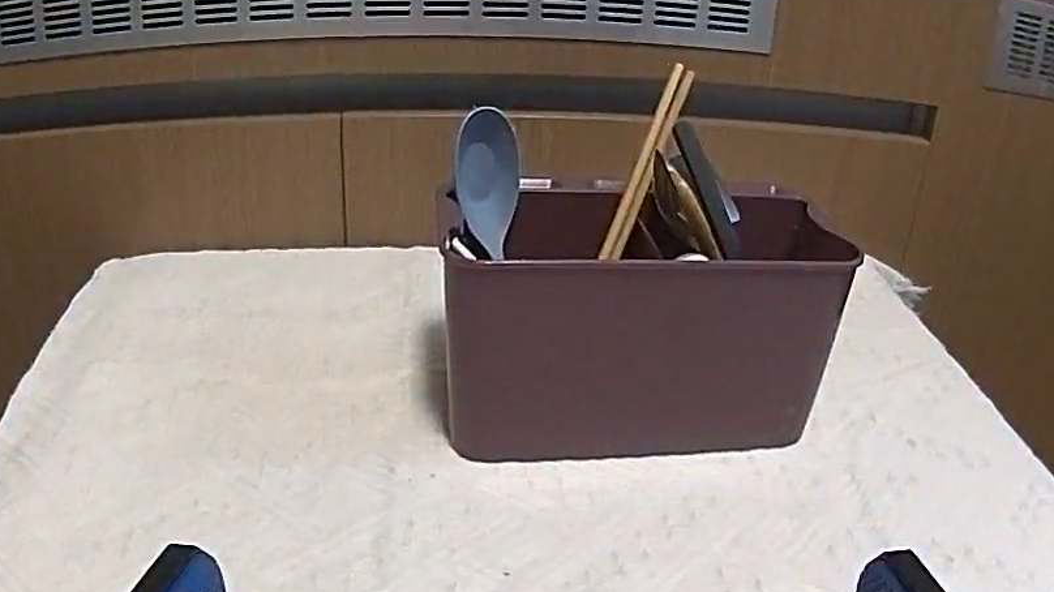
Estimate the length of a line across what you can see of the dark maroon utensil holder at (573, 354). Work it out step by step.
Physical size ≈ 17.6 cm
Edges: (446, 326), (840, 313)
Size in the image = √((840 - 446)² + (326 - 313)²) = 394 px
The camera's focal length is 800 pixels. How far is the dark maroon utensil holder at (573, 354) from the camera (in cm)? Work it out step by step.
Depth = focal length · physical size / size in the image = 800 · 17.6 / 394 = 35.7 cm
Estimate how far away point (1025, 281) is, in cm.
64.4
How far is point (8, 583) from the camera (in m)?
0.27
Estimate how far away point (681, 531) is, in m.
0.34
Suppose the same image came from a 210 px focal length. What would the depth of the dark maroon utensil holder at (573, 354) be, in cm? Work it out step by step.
Depth = focal length · physical size / size in the image = 210 · 17.6 / 394 = 9.4 cm
